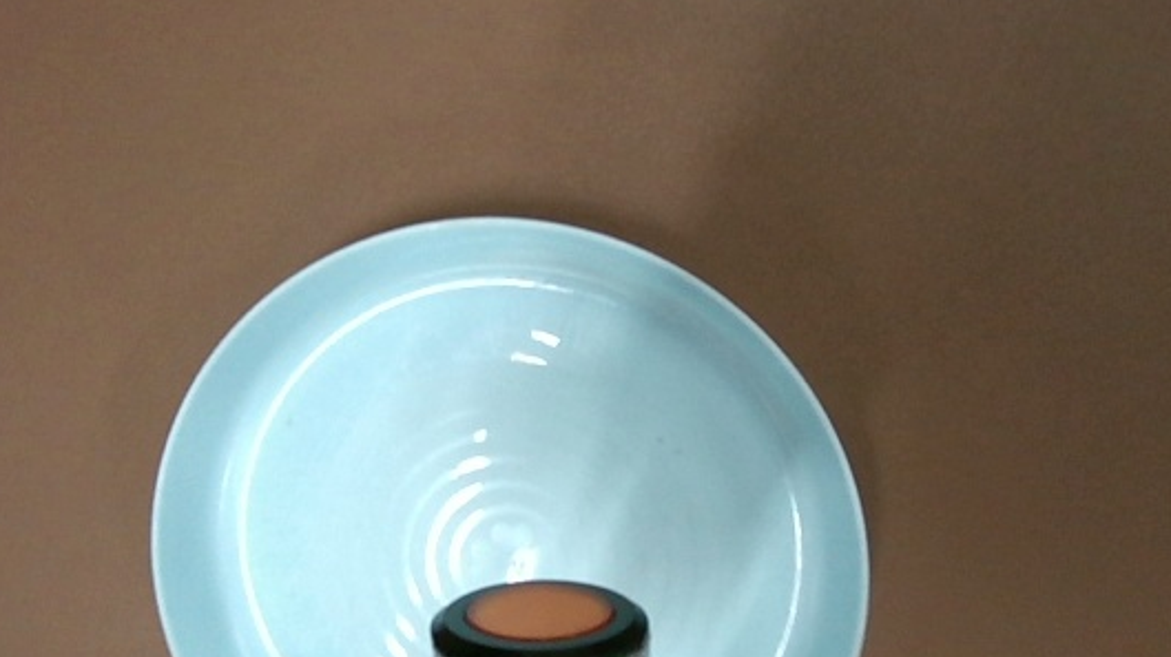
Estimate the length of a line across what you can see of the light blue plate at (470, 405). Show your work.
Actual span ≈ 18.1 cm
Edges: (155, 510), (857, 507)
Apparent span = √((857 - 155)² + (510 - 507)²) = 702 px
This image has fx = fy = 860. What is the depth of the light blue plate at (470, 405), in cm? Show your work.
Depth = focal length × actual span / apparent span = 860 × 18.1 / 702 = 22.2 cm
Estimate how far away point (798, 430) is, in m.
0.212
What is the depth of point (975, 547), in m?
0.228
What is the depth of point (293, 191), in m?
0.222
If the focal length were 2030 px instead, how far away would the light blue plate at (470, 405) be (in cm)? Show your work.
Depth = focal length × actual span / apparent span = 2030 × 18.1 / 702 = 52.3 cm
